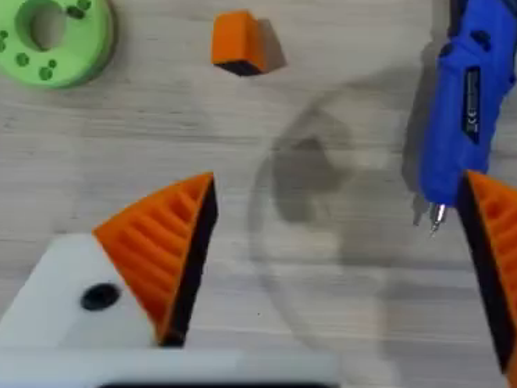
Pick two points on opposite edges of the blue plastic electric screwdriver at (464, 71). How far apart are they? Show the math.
Physical size ≈ 5.2 cm
Endpoints: (437, 66), (513, 81)
Apparent size = √((513 − 437)² + (81 − 66)²) = 77 px
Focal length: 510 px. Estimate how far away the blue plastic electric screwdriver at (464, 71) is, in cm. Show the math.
Distance = focal length × physical size ÷ apparent size = 510 × 5.2 ÷ 77 = 34.4 cm
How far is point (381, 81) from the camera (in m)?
0.379
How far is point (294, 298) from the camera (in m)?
0.393
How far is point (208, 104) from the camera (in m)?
0.382
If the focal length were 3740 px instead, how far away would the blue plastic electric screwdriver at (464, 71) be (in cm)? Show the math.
Distance = focal length × physical size ÷ apparent size = 3740 × 5.2 ÷ 77 = 252.6 cm
